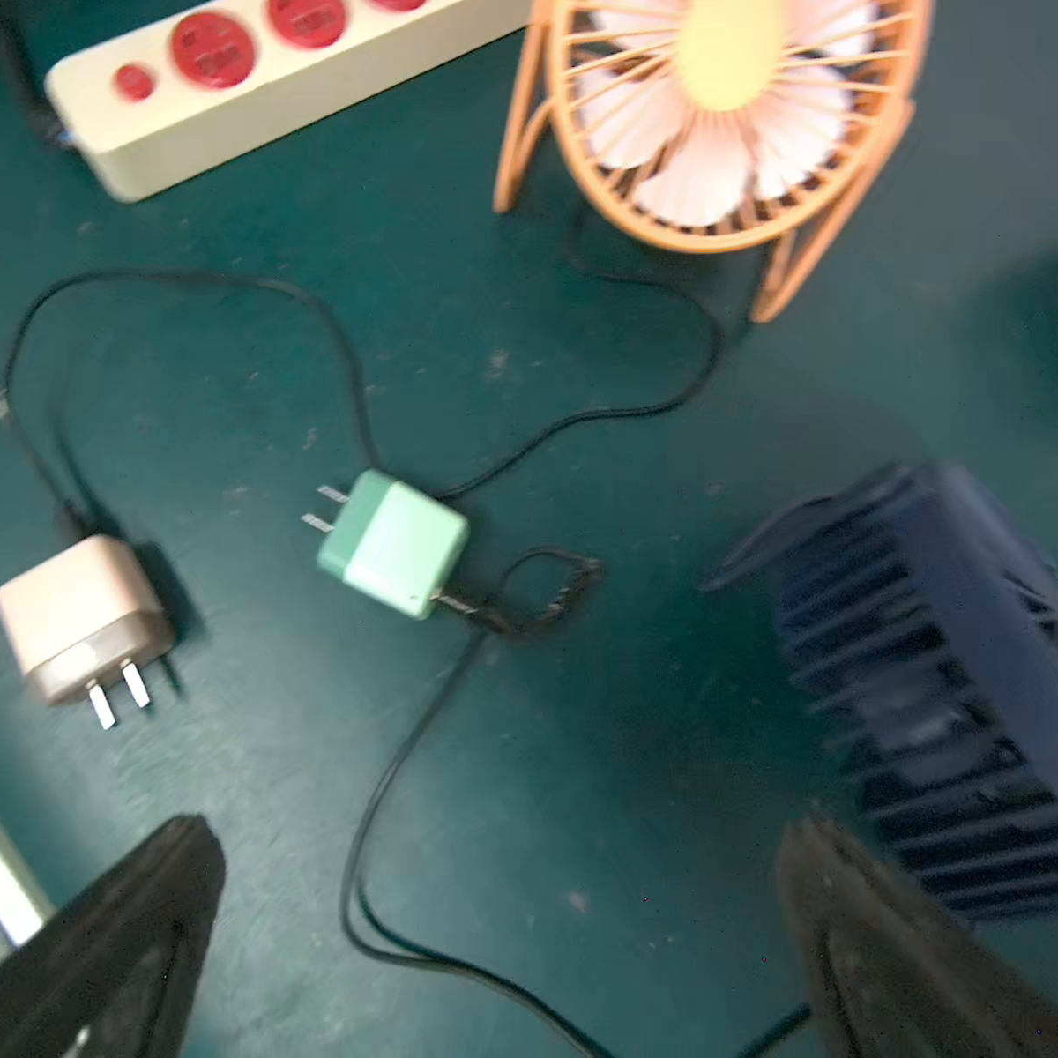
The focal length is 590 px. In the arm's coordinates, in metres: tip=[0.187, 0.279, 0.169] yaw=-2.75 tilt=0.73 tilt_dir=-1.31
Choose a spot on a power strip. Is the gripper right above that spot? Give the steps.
Power strip: at (209, 82)
Spot straight below the gripper: (454, 753)
Gap right in the picture ≈ -0.117 m
Gap up in the picture ≈ 0.261 m
Picture right, in the arm's axes = (cos(yaw), sin(yaw)) = (cos(-2.75), sin(-2.75)) = (-0.924, -0.382)
Picture up, in the arm's axes = (-sin(yaw), cos(yaw)) = (0.382, -0.924)
Move = gap right × picture right + gap up × picture up = -0.117 × (-0.924, -0.382) + 0.261 × (0.382, -0.924) = (0.208, -0.196) m
Target = tip + move = (0.187, 0.279) + (0.208, -0.196) = (0.395, 0.083) m
Length of the move = √(0.208² + (-0.196)²) = 0.286 m
Lined up (within 0.02 m)? 0.286 ≥ 0.02, so no
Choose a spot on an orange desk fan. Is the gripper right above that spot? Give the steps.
Orange desk fan: at (726, 115)
Spot straight below the gripper: (454, 753)
Gap right in the picture ≈ 0.095 m
Gap up in the picture ≈ 0.228 m
Picture right, in the arm's axes = (cos(yaw), sin(yaw)) = (cos(-2.75), sin(-2.75)) = (-0.924, -0.382)
Picture up, in the arm's axes = (-sin(yaw), cos(yaw)) = (0.382, -0.924)
Move = gap right × picture right + gap up × picture up = 0.095 × (-0.924, -0.382) + 0.228 × (0.382, -0.924) = (-0.001, -0.247) m
Target = tip + move = (0.187, 0.279) + (-0.001, -0.247) = (0.186, 0.032) m
Length of the move = √((-0.001)² + (-0.247)²) = 0.247 m
Lined up (within 0.02 m)? 0.247 ≥ 0.02, so no
